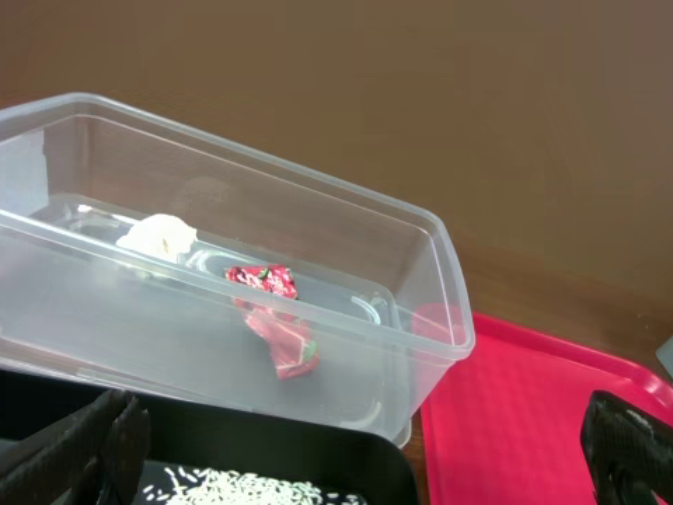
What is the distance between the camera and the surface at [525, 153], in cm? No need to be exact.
Looks like 58 centimeters.

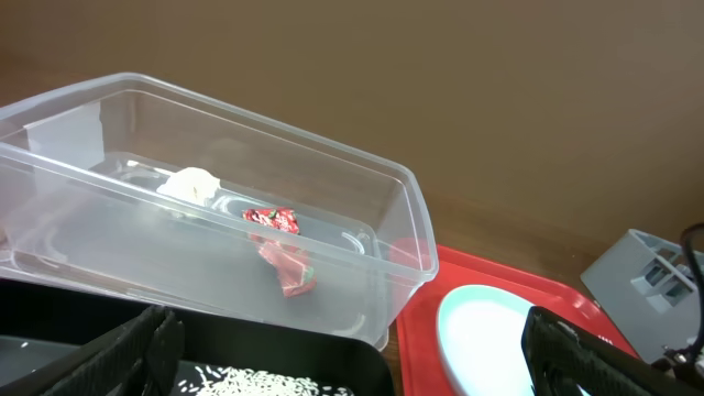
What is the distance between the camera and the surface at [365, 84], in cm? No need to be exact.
Looks like 56 centimeters.

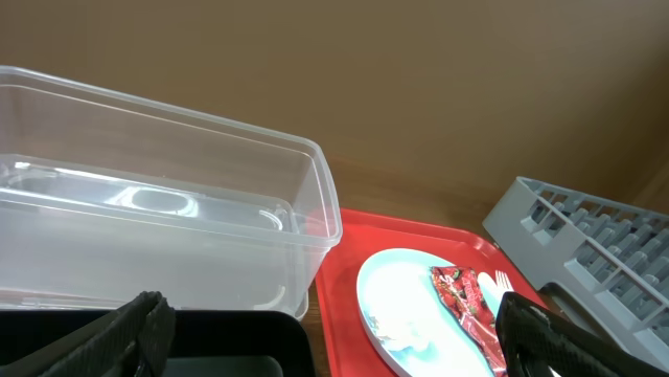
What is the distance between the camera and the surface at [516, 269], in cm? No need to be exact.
Looks like 51 centimeters.

